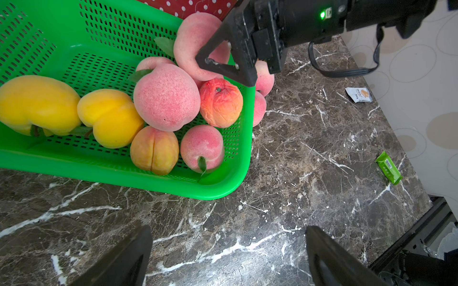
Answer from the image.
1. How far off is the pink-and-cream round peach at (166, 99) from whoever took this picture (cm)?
18.8
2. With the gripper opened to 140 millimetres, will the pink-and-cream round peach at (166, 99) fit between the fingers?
yes
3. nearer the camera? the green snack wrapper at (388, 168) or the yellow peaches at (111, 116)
yellow peaches
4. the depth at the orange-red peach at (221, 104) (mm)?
239
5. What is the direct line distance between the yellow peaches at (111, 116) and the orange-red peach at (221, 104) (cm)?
15.1
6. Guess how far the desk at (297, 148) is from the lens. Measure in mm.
398
